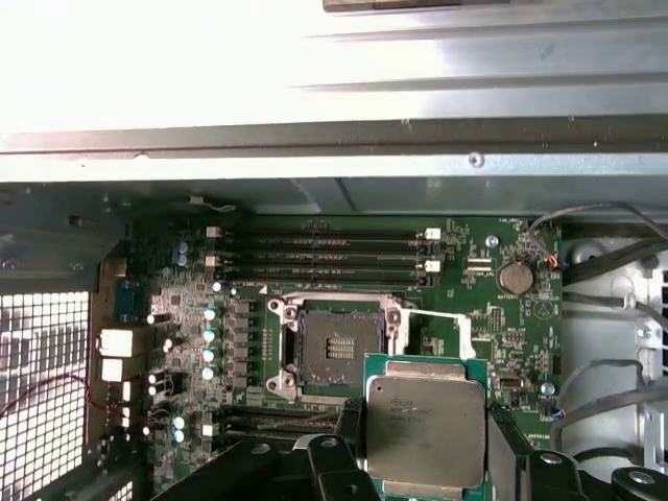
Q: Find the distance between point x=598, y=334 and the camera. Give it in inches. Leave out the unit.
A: 10.4
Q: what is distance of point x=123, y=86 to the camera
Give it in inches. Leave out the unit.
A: 12.7
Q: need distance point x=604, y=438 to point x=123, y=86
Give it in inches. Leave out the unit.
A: 16.8
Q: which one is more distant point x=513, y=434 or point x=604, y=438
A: point x=604, y=438
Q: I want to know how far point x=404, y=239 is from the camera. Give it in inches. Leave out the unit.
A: 10.7
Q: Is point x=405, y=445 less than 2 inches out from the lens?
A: No
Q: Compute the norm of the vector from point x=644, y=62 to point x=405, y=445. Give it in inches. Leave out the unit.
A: 11.4
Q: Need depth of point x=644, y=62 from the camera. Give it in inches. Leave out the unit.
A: 10.5
